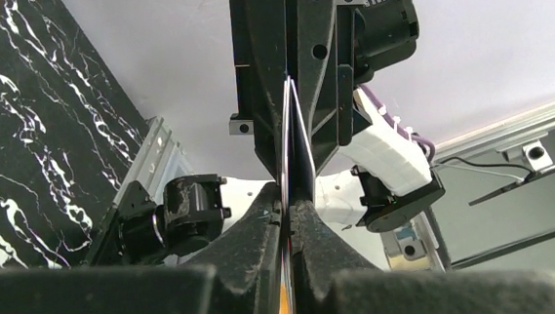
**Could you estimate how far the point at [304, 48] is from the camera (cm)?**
About 22.0 centimetres from the camera.

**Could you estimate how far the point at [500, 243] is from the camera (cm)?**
About 303.1 centimetres from the camera.

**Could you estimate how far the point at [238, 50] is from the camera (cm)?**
About 24.8 centimetres from the camera.

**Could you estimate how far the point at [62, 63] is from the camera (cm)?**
About 58.7 centimetres from the camera.

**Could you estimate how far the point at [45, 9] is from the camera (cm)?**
About 59.2 centimetres from the camera.

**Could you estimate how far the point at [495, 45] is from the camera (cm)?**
About 72.8 centimetres from the camera.

